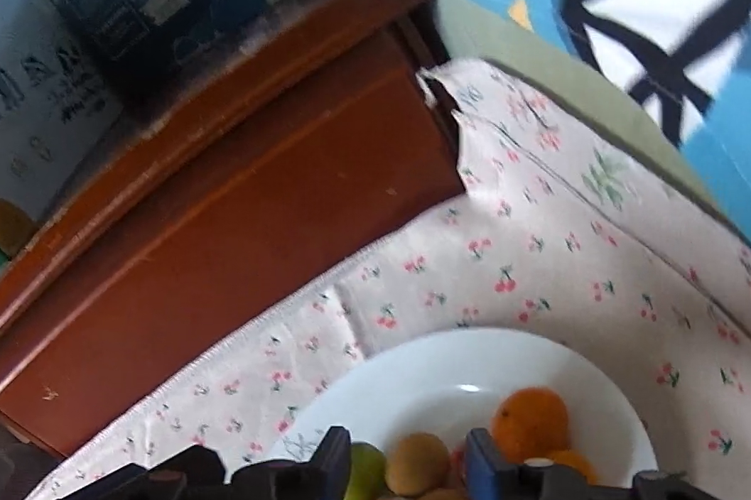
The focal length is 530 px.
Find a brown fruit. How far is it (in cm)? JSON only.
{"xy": [415, 464], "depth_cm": 22.0}
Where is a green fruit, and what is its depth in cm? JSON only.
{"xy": [368, 461], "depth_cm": 23.1}
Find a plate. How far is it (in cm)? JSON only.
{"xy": [443, 384], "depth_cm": 26.3}
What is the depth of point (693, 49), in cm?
10.5
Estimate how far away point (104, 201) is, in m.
0.27
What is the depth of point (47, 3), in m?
0.39
